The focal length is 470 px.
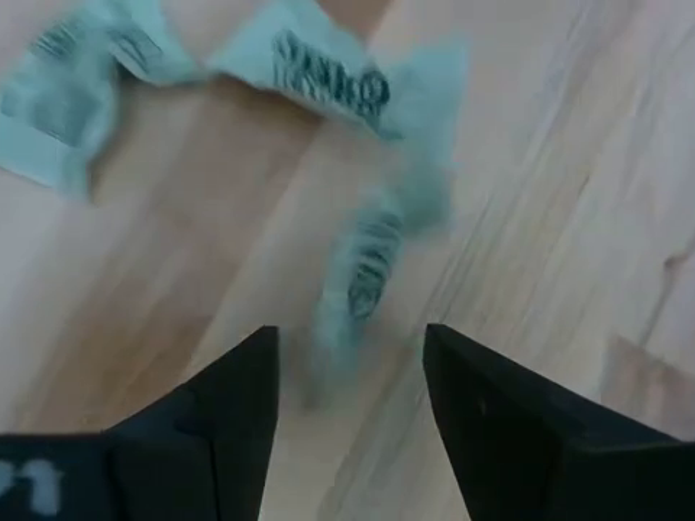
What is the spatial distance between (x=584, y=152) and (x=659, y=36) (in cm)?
3.6

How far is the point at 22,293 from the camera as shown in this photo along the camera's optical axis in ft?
0.322

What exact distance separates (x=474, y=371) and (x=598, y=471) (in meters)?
0.029

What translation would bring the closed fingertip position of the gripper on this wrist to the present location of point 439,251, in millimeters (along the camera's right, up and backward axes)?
(19, 22, -2)

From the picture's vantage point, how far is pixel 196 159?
10.5cm

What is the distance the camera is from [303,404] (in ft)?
0.348

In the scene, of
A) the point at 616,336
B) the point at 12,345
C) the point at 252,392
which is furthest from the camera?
the point at 616,336

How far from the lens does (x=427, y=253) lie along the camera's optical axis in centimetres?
11.2

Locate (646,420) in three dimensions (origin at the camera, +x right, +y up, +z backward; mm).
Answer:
(72, -39, -118)

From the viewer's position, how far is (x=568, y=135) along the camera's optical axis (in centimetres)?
11.8

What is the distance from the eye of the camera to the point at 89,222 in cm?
10.1

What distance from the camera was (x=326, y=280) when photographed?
0.348 feet

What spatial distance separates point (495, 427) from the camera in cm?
7.5

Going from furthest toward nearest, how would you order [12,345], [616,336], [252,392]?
[616,336], [12,345], [252,392]

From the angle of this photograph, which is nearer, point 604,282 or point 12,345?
point 12,345

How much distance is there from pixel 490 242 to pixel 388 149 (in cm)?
3.3

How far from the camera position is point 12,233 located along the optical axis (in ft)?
0.322

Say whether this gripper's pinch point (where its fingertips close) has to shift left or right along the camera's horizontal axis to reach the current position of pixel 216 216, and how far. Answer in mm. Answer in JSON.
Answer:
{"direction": "left", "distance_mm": 32}

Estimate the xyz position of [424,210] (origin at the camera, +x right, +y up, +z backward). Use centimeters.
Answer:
(1.8, 1.2, -11.2)

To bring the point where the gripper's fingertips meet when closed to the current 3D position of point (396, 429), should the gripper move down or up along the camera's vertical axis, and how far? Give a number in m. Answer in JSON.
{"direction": "down", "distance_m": 0.019}

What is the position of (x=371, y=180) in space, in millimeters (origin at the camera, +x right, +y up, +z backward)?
(5, 19, -110)

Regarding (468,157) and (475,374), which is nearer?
(475,374)

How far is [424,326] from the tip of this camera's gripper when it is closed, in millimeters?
16

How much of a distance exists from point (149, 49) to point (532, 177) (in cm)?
9.3

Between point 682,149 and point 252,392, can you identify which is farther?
point 682,149

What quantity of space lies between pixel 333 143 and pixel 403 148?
0.016 m

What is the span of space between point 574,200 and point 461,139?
1.24 inches
